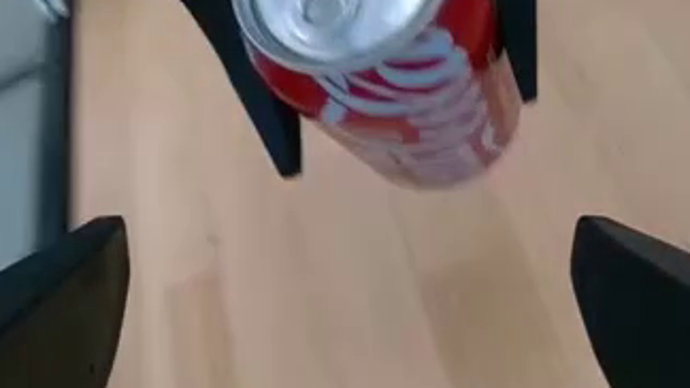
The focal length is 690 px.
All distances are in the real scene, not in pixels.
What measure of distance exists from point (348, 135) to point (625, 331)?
0.101 metres

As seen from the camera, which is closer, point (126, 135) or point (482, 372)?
point (482, 372)

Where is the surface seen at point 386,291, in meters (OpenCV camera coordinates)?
(0.018, 0.043, 0.319)

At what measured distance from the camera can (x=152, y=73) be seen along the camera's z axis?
17.51 inches

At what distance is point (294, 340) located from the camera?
32.5 centimetres

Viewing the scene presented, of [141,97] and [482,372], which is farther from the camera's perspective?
[141,97]

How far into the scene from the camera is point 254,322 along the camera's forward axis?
1.105 ft

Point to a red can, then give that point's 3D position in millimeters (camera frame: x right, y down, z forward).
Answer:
(380, 18), at (8, -41, 158)

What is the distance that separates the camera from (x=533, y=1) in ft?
0.568

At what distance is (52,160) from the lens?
0.444 metres

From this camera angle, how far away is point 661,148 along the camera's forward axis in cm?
30.1

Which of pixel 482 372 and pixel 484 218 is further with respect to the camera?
pixel 484 218

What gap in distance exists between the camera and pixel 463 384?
11.41 inches

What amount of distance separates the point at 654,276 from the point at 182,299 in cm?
29.9

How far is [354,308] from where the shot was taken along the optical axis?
12.65 inches

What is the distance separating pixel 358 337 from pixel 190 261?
10.5 centimetres

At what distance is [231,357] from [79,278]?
261 millimetres

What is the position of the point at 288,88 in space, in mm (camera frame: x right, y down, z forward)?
(-14, -26, 170)
